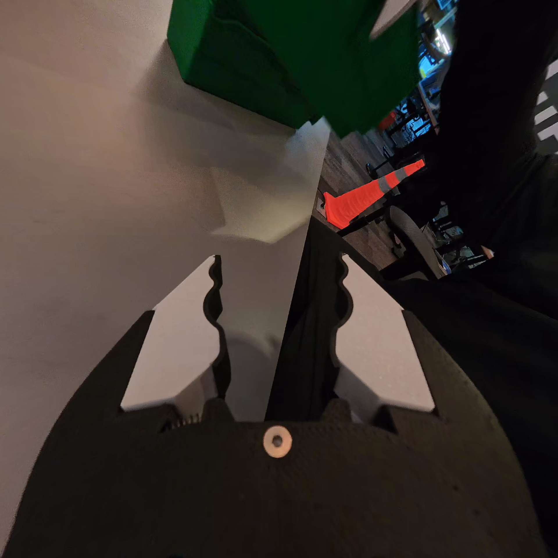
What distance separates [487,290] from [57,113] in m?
0.534

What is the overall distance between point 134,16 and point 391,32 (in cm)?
35.0

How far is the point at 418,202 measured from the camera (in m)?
2.424

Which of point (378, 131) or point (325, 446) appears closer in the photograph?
point (325, 446)

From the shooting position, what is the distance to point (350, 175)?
8.465 feet

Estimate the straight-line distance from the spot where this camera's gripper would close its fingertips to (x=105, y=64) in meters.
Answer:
0.321

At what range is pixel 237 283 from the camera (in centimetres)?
28.3

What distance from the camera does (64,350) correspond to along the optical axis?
16.7 cm

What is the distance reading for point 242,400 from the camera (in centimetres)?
23.9

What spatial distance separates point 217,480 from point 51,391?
0.603ft

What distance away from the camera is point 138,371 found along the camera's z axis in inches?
2.65

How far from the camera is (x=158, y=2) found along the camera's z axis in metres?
0.359

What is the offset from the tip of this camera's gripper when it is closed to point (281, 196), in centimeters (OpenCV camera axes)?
(0.4, -12.6, 25.0)

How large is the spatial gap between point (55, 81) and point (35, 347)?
24.7 centimetres

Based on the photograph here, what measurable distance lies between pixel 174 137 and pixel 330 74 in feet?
0.649

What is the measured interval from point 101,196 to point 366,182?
3.158m

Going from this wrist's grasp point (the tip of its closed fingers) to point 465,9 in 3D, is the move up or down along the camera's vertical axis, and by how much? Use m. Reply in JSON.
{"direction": "up", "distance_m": 0.263}

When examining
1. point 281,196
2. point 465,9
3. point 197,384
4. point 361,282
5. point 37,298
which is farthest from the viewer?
point 281,196

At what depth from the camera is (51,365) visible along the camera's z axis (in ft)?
0.526

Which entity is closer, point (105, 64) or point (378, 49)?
point (378, 49)

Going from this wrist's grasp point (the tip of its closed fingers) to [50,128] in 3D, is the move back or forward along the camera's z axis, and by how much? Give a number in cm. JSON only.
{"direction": "forward", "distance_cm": 5.6}

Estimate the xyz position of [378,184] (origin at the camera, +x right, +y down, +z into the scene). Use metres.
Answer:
(0.715, -0.679, 1.681)

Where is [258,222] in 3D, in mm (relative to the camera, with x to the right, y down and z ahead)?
(-30, -83, 343)

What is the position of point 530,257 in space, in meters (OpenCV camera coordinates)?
(0.345, -0.030, 0.320)

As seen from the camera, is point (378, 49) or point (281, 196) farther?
point (281, 196)

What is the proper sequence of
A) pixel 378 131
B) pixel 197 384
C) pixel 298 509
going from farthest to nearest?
1. pixel 378 131
2. pixel 197 384
3. pixel 298 509

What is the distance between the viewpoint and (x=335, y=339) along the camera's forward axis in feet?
0.253
